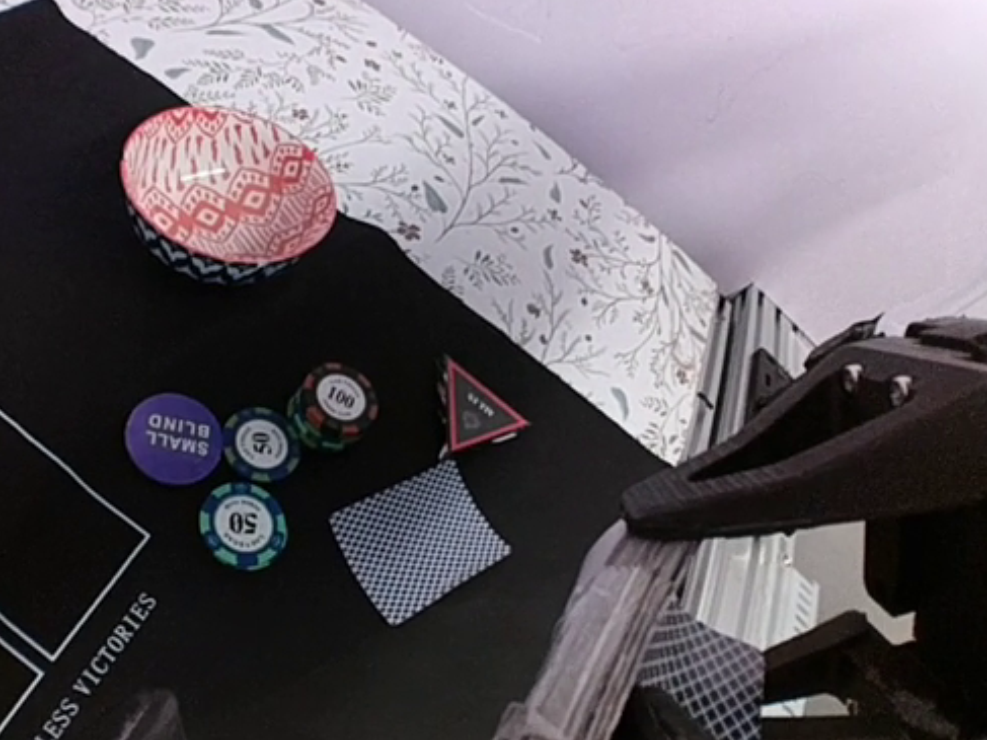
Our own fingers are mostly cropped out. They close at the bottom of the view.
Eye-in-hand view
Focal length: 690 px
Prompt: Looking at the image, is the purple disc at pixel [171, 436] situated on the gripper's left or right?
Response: Left.

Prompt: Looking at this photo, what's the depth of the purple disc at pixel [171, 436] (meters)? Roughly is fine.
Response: 0.31 meters.

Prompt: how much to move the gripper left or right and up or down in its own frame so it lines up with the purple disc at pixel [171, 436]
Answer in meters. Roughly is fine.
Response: 0.11 meters left, 0.07 meters down.

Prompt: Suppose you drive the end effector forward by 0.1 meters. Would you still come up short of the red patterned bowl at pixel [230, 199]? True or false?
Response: True.

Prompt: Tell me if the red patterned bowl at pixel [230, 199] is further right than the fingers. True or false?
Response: False.

